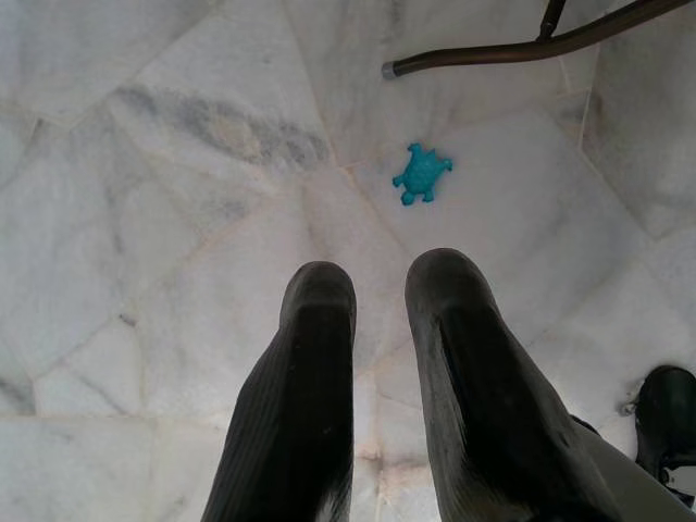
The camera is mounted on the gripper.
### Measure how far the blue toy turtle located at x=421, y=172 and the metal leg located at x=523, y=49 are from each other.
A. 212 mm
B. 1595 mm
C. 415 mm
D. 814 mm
A.

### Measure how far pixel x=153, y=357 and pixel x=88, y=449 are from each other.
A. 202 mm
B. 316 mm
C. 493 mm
A.

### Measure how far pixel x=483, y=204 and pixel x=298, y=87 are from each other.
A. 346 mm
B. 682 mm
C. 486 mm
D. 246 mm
A.

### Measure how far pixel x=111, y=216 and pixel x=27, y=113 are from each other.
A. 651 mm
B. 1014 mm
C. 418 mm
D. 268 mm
D.

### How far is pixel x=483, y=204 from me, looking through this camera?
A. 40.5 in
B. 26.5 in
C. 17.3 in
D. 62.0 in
B.

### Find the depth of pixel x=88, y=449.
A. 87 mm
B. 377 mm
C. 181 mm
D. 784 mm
D.

